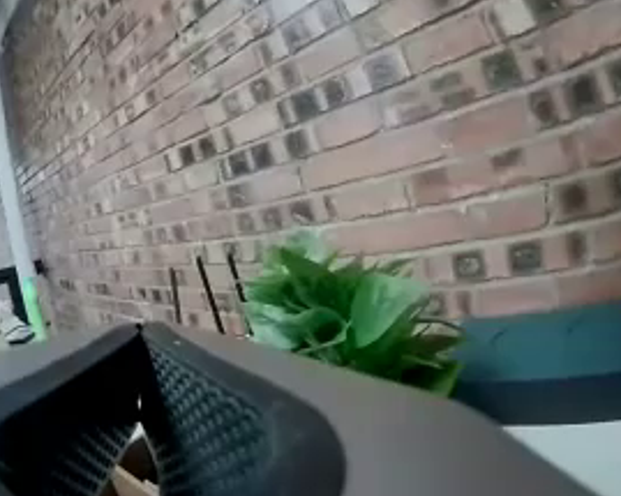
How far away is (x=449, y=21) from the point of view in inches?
17.26

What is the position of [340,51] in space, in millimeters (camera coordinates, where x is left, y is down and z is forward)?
(-67, -299, 517)

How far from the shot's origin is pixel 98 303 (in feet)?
3.859

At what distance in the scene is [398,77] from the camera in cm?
49.7

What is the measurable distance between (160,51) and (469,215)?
0.710 m

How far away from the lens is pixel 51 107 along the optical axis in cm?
100.3

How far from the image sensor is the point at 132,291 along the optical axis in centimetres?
101.6

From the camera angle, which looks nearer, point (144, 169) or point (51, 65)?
point (144, 169)

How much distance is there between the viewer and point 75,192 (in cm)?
106.9

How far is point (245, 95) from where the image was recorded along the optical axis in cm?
62.1

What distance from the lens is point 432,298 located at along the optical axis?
58.4cm

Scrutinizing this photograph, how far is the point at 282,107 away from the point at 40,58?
47.30 inches

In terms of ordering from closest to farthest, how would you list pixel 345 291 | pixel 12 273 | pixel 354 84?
pixel 345 291 < pixel 354 84 < pixel 12 273

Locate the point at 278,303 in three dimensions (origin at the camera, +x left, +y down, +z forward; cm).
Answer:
(2.6, 4.7, 30.7)

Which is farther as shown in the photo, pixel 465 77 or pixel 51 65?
pixel 51 65

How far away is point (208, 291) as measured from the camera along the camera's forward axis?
80.6 centimetres

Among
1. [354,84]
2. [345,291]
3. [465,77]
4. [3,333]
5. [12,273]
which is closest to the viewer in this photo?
[345,291]

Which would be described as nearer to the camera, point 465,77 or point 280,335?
point 280,335

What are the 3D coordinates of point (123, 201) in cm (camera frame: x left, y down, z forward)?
(53.8, -12.1, 91.4)

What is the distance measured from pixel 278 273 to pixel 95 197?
0.980 meters

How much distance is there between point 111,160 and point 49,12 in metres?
0.737

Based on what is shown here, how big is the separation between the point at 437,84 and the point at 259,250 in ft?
1.426
